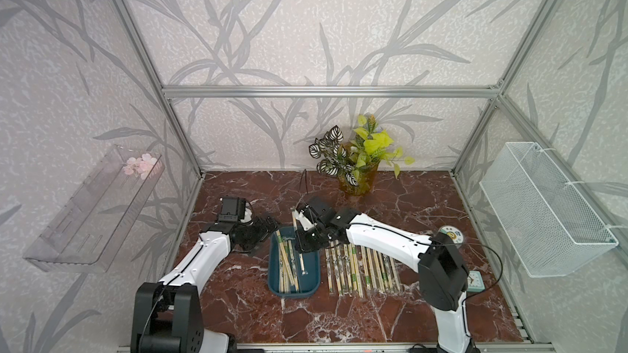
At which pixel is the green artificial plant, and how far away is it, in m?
(368, 146), 0.978 m
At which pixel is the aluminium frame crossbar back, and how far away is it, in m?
(170, 92), 0.944 m
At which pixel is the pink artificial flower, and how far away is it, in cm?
(141, 167), 77.9 cm
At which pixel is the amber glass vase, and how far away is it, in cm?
(365, 176), 118.3 cm
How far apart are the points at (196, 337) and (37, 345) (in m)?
0.390
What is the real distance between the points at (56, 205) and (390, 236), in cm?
73.1
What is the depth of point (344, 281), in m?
0.902
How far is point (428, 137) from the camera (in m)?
1.148
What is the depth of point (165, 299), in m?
0.464
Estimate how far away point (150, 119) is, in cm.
92.8
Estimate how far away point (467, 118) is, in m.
1.073
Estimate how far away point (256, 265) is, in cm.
94.1
